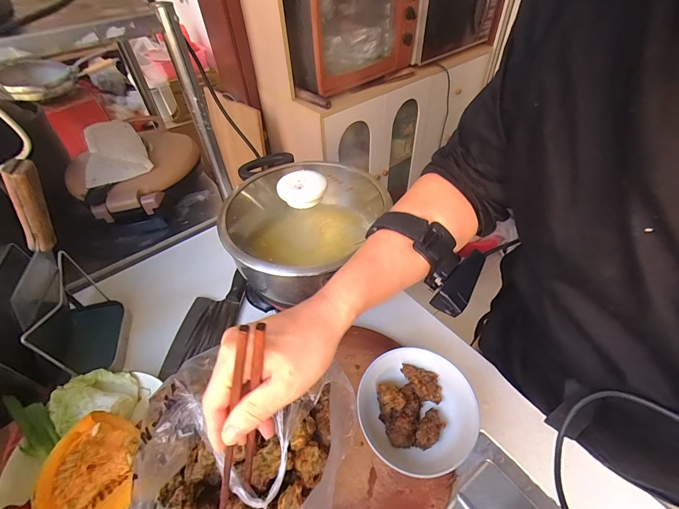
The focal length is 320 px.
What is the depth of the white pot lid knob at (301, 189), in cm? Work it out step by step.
Edge pixels: (276, 187), (327, 187)
Actual size ~ 7.0 cm
Size in the image = 327 - 276 = 51 px
Distance from the camera = focal length * actual size / size in the image = 320 * 7.0 / 51 = 43.9 cm
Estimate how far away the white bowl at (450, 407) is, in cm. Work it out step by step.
Edge pixels: (417, 347), (417, 478)
Actual size ~ 15.7 cm
Size in the image = 478 - 347 = 131 px
Distance from the camera = focal length * actual size / size in the image = 320 * 15.7 / 131 = 38.4 cm
